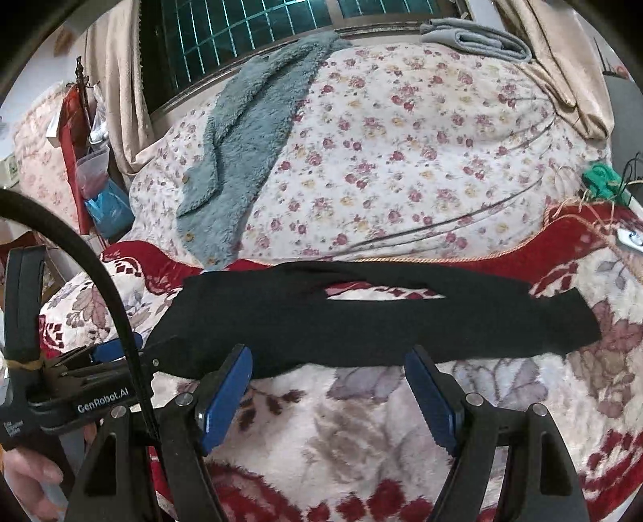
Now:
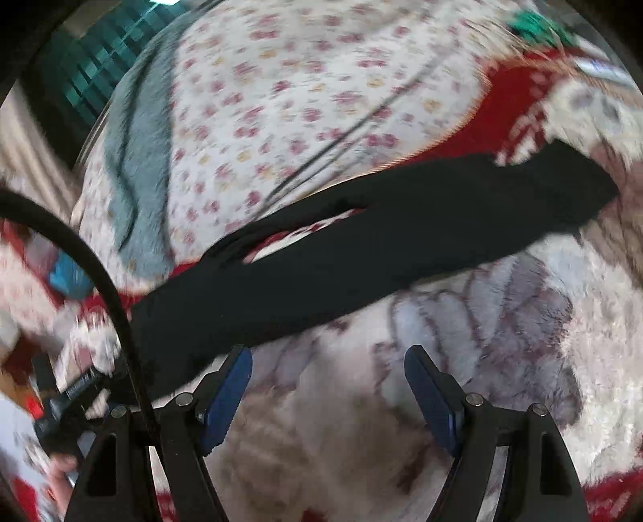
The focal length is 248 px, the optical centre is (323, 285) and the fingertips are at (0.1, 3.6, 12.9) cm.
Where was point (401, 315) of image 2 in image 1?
[458, 373]
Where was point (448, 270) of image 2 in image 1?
[486, 355]
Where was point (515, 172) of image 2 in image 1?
[536, 301]
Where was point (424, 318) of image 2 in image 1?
[469, 379]
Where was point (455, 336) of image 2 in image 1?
[485, 392]
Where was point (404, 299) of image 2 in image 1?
[460, 365]
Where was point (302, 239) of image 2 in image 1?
[391, 301]
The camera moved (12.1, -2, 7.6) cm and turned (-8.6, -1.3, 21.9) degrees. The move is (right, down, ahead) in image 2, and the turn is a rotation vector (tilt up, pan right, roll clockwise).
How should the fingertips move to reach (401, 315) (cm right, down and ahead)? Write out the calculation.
In image 1: (458, 373)
Lens distortion: too large to triangulate
Depth by eye ≈ 16.0 cm
Right of the camera ≈ 5.2 cm
Down from the camera ≈ 2.0 cm
From the fingertips = (right, down, depth) − fingertips = (5.2, 2.0, 16.0) − (0.1, 3.6, 12.9) = (5.1, -1.6, 3.1) cm
If I closed now, would that point be between the fingertips? no
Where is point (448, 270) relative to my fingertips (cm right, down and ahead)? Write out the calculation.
In image 1: (486, 355)
Lens distortion: too large to triangulate
Depth by eye ≈ 16.3 cm
Right of the camera ≈ 9.0 cm
Down from the camera ≈ -1.1 cm
From the fingertips = (right, down, depth) − fingertips = (9.0, -1.1, 16.3) − (0.1, 3.6, 12.9) = (8.9, -4.7, 3.4) cm
If I closed now, would that point be between the fingertips? no
